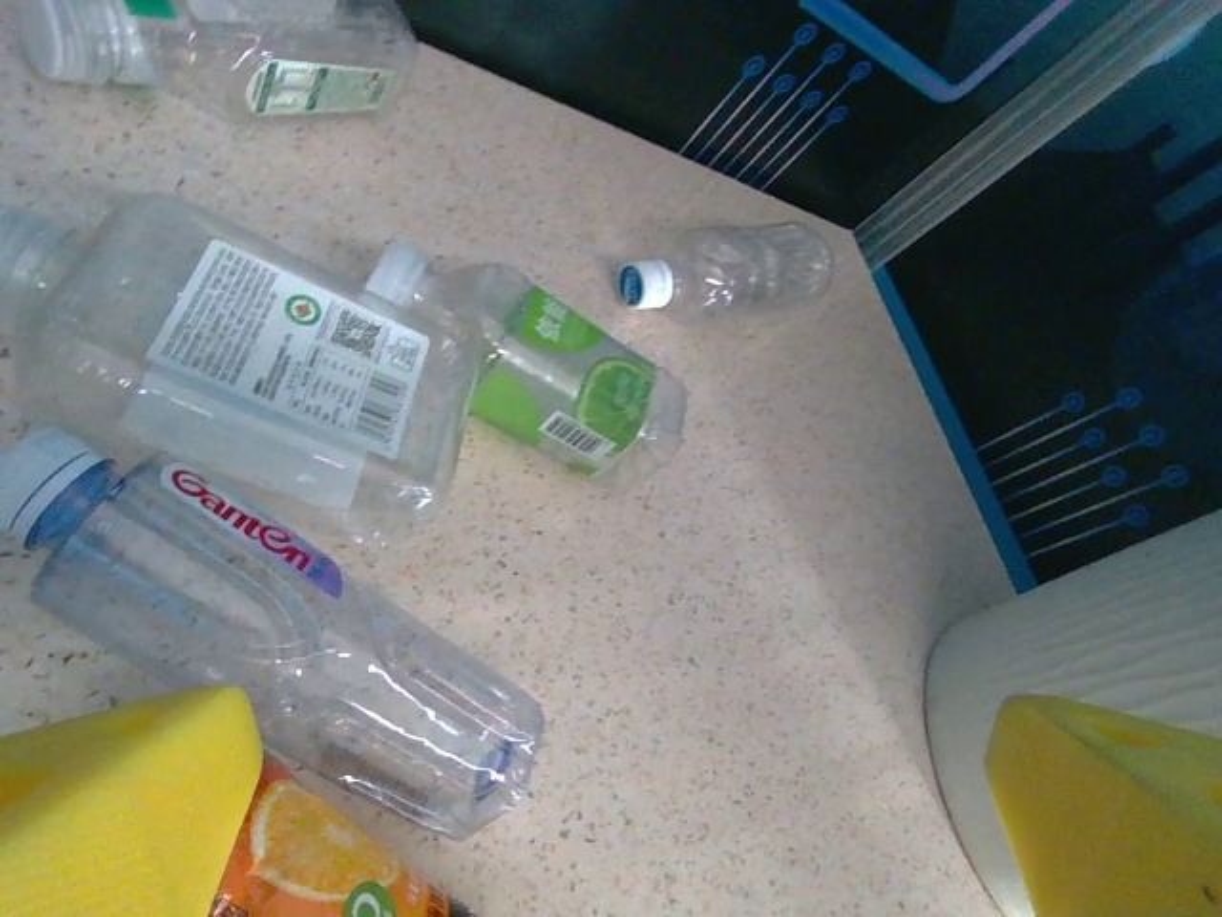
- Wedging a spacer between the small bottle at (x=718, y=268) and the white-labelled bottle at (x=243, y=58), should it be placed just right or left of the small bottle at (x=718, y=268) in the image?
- left
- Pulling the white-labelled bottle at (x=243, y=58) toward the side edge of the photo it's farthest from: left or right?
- right
